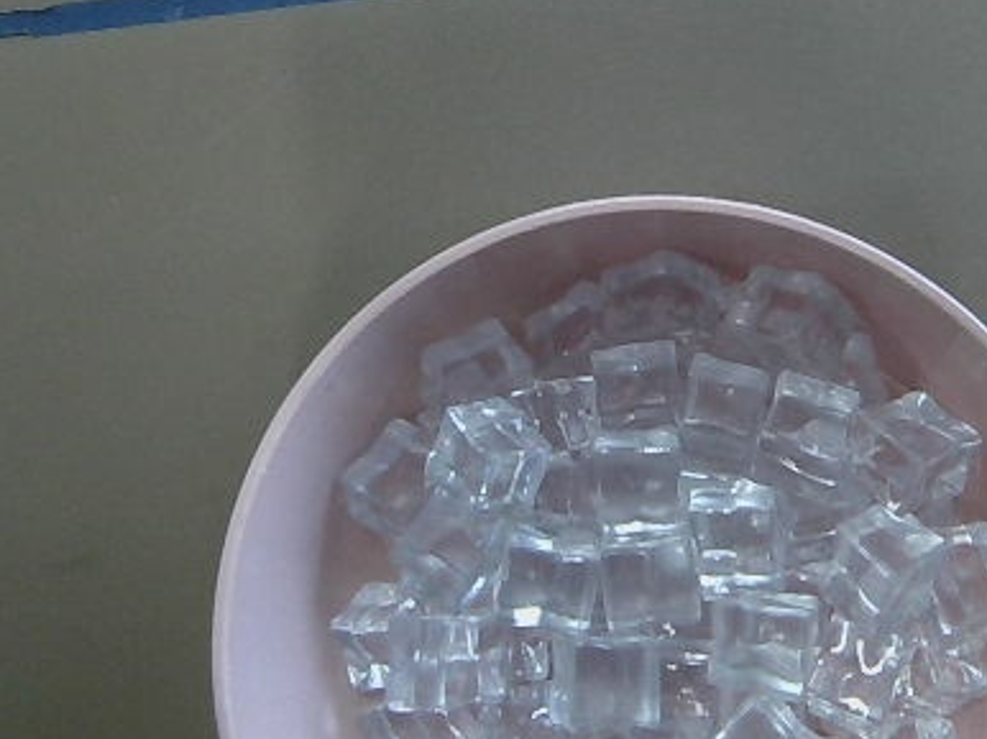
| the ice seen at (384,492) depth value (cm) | 31.4 |
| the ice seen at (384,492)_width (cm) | 2.1 |
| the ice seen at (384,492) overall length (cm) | 3.0 |
